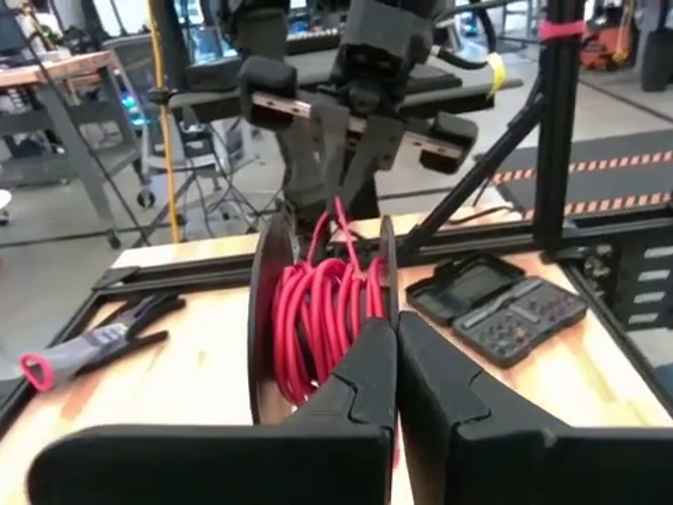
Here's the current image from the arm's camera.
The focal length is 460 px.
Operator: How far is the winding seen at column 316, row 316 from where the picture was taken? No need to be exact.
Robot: Relative to the camera, the winding seen at column 316, row 316 sits at a depth of 115 millimeters.
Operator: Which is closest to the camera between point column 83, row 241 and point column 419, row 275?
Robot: Of point column 83, row 241 and point column 419, row 275, the one in front from the camera's view is point column 419, row 275.
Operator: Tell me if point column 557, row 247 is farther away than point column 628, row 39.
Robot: no
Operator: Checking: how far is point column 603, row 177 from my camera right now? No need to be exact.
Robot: Point column 603, row 177 lies at roughly 2657 millimeters from the camera.
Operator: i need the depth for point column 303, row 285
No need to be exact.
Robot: Relative to the camera, point column 303, row 285 sits at a depth of 122 millimeters.
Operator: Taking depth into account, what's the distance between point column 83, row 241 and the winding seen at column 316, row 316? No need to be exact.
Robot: The straight-line distance between point column 83, row 241 and the winding seen at column 316, row 316 is 3420 millimeters.
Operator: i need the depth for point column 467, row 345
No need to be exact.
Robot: The depth at point column 467, row 345 is 554 millimeters.
